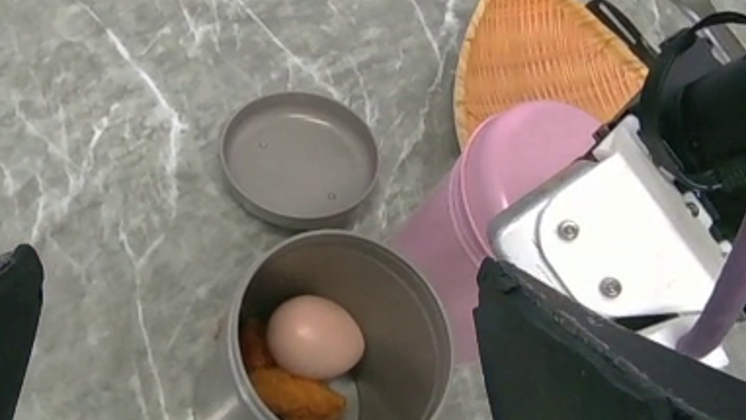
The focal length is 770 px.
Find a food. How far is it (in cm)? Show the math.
Pixel: (313, 333)
Opposite edges: (268, 322), (362, 354)
Size in the image = √((362 − 268)² + (354 − 322)²) = 99 px
Actual size ≈ 5.7 cm
Distance from the camera = focal length × actual size ÷ size in the image = 770 × 5.7 ÷ 99 = 44.3 cm
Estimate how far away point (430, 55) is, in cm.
63.9
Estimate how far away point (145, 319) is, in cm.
48.7
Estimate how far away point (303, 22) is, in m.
0.625
